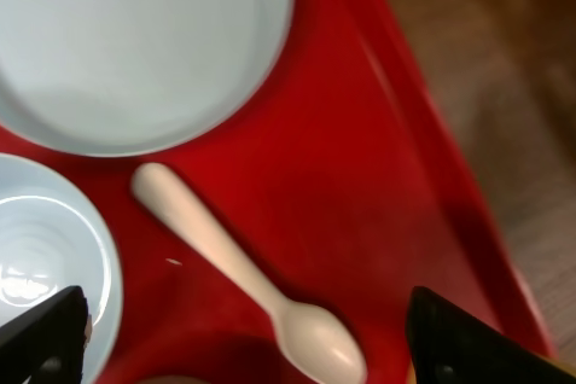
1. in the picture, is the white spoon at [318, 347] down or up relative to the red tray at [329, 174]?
down
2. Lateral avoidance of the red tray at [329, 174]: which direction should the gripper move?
left
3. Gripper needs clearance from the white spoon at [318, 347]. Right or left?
left
